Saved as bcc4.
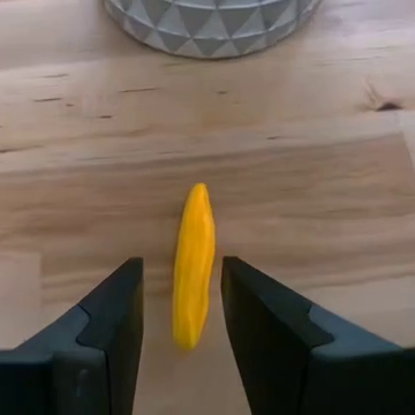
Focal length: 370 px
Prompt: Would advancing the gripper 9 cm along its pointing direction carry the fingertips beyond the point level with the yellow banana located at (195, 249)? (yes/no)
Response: Yes.

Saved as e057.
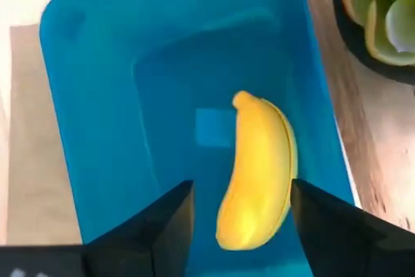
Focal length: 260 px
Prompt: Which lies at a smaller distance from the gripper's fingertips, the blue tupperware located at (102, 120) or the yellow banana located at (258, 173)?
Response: The yellow banana.

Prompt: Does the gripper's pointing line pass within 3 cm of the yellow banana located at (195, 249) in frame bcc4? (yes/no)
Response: Yes.

